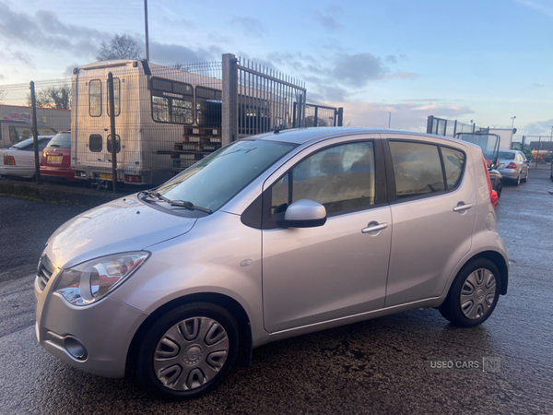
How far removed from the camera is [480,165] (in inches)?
155

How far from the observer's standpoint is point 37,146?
1084cm

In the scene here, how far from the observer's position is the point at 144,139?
986 cm

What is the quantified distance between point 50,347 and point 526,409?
3083 millimetres

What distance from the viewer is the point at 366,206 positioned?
10.7 ft

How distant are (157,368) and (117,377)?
24cm

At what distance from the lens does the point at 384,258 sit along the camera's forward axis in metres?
3.24

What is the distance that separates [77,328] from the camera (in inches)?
96.2

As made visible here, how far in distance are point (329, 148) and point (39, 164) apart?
10194 mm

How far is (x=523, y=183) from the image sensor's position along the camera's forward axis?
69.5 feet

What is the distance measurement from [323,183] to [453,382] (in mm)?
1726

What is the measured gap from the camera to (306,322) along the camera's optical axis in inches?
119

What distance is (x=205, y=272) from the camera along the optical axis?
2570 millimetres

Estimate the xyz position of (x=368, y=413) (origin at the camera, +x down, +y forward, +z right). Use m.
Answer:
(1.30, 2.63, 0.58)

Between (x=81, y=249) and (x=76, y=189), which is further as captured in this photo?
(x=76, y=189)

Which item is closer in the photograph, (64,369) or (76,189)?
(64,369)

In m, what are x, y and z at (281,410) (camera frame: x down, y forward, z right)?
(1.29, 2.64, 0.03)

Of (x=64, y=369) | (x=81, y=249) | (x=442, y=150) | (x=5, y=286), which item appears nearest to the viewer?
(x=81, y=249)

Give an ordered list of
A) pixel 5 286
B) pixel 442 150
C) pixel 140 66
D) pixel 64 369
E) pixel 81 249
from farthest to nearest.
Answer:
pixel 140 66
pixel 5 286
pixel 442 150
pixel 64 369
pixel 81 249

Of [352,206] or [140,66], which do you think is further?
[140,66]

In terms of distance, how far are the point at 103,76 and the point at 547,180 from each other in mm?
24173

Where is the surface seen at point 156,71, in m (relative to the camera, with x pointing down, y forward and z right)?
(-3.25, 9.95, -2.87)

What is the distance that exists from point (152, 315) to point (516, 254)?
597 centimetres
